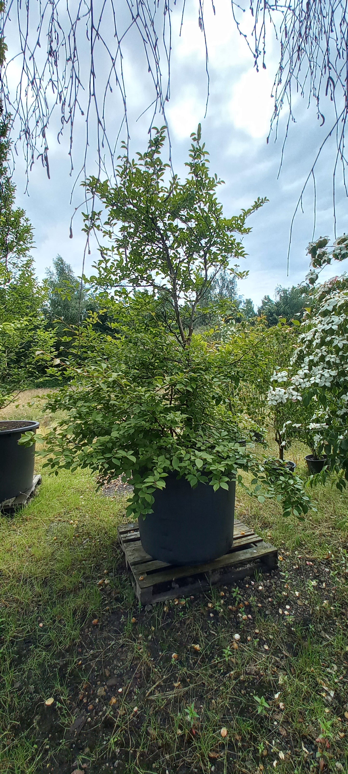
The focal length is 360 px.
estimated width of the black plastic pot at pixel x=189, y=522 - 0.8 meters
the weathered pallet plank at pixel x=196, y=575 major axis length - 1.1 meters
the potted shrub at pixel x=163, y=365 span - 3.2 meters
